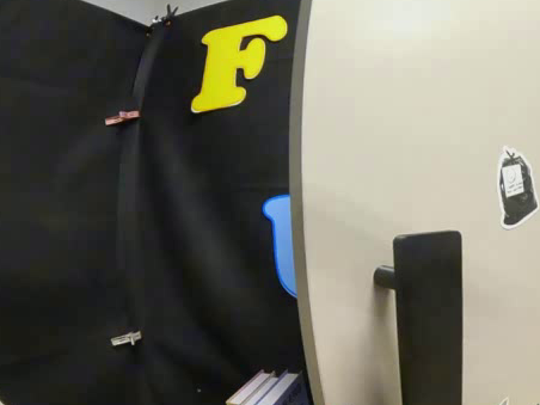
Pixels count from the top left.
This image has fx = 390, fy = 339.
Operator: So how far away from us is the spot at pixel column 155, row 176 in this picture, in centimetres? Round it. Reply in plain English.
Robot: The spot at pixel column 155, row 176 sits 97 cm from the camera.
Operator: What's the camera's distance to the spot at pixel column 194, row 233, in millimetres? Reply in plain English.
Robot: The spot at pixel column 194, row 233 is at a depth of 916 mm.
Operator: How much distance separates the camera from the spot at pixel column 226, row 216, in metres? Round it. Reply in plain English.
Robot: Looking through the camera, the spot at pixel column 226, row 216 is about 0.89 m away.
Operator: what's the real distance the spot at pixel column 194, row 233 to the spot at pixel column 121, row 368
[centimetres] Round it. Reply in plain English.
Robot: distance from the spot at pixel column 194, row 233 to the spot at pixel column 121, row 368 is roughly 45 cm
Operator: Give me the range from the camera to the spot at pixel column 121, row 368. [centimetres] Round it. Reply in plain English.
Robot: From the viewpoint of this photo, the spot at pixel column 121, row 368 is 89 cm away.
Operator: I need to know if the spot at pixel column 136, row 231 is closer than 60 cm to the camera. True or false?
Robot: False
